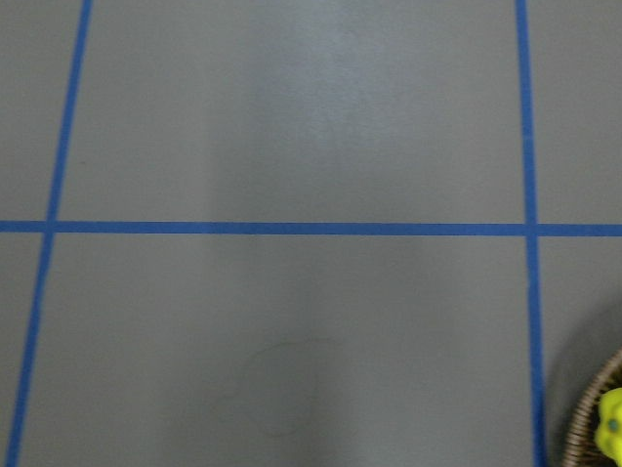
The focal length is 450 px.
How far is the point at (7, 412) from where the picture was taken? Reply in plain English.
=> Along the camera's viewing axis, the point at (7, 412) is 33.4 cm out.
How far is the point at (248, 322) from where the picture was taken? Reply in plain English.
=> Along the camera's viewing axis, the point at (248, 322) is 34.7 cm out.
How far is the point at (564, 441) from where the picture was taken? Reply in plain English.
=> Along the camera's viewing axis, the point at (564, 441) is 34.8 cm out.
